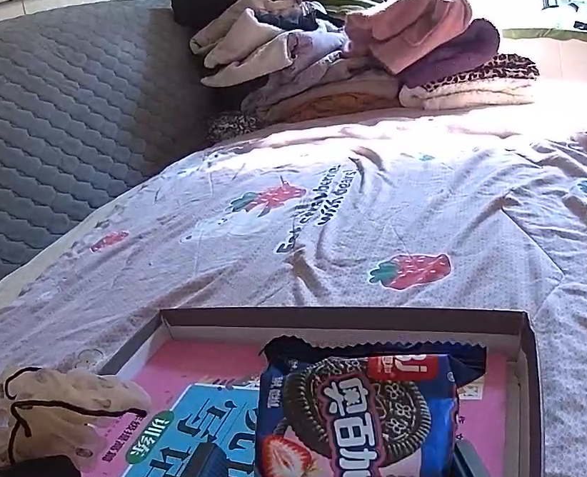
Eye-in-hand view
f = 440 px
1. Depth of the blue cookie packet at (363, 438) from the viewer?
3.7 in
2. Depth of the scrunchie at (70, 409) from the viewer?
6.5 in
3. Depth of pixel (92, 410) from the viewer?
6.6 in
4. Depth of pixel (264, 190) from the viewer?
26.4 in
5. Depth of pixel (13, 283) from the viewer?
26.6 in
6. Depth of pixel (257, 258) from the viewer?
18.9 in
